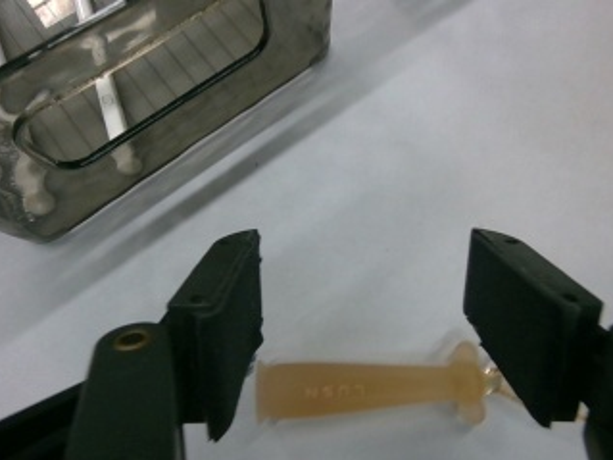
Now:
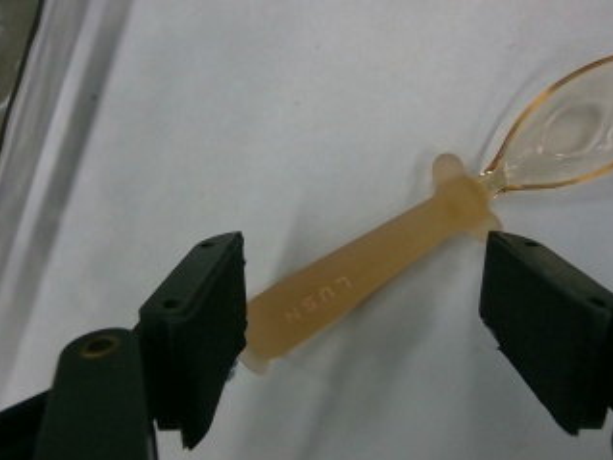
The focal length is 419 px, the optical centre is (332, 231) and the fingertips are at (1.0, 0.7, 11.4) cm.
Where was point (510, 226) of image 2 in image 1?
[488, 420]
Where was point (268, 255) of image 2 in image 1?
[307, 336]
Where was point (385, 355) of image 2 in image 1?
out of view
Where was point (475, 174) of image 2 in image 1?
[482, 369]
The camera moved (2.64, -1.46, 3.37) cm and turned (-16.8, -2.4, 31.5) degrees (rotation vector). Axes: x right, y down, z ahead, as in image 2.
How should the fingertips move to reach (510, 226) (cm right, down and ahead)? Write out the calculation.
Match in image 1: (488, 420)
Lens distortion: small
Corrected for the turn = (488, 420) rotated by (16.8, 2.4, -31.5) degrees = (540, 187)
Disparity in y = 187 − 226 = -39 px
Pixels from centre = 187 − 231 = -44 px
Depth = (focal length × move down − pixels from centre × move ahead) / disparity = (419 × (-1.46) − (-44) × 3.37) / (-39) = (-611.74 − (-148.28)) / (-39) = -463.46 / (-39) = 11.9 cm
Right of the camera = (x − centre x) × depth / focal length = (510 − 332) × 11.9 / 419 = 5.1 cm
Down from the camera = (y − centre y) × depth / focal length = (226 − 231) × 11.9 / 419 = -0.1 cm
Offset = (right, down, depth) − fingertips = (5.1, -0.1, 11.9) − (1.0, 0.7, 11.4) = (4.1, -0.8, 0.5) cm
Between the fingers? maybe
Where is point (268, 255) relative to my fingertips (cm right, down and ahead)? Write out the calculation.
Match in image 1: (307, 336)
Lens distortion: small
Corrected for the turn = (307, 336) rotated by (16.8, 2.4, -31.5) degrees = (349, 210)
Disparity in x = 349 − 268 = 81 px
Pixels from centre = 349 − 332 = 17 px
Depth = (focal length × move right − pixels from centre × move ahead) / disparity = (419 × 2.64 − 17 × 3.37) / 81 = (1106.16 − 57.29) / 81 = 1048.87 / 81 = 12.9 cm
Right of the camera = (x − centre x) × depth / focal length = (268 − 332) × 12.9 / 419 = -2.0 cm
Down from the camera = (y − centre y) × depth / focal length = (255 − 231) × 12.9 / 419 = 0.7 cm
Offset = (right, down, depth) − fingertips = (-2.0, 0.7, 12.9) − (1.0, 0.7, 11.4) = (-3.0, 0.0, 1.5) cm
Between the fingers? no
